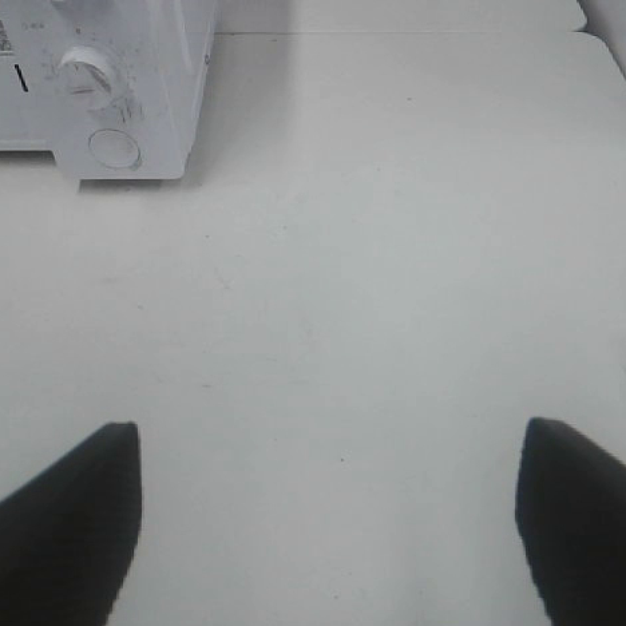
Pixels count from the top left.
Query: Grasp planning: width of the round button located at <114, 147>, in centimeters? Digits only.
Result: 3
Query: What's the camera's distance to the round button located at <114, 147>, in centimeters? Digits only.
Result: 49
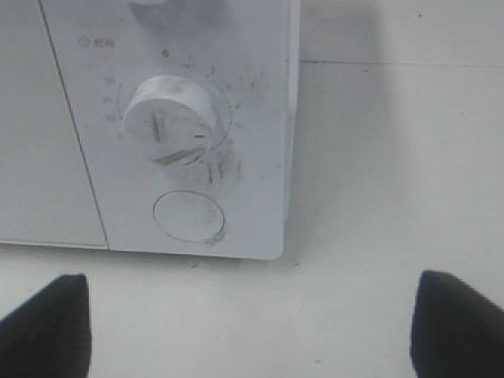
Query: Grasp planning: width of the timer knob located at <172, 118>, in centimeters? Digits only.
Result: 4
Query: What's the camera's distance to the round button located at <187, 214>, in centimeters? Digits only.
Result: 28
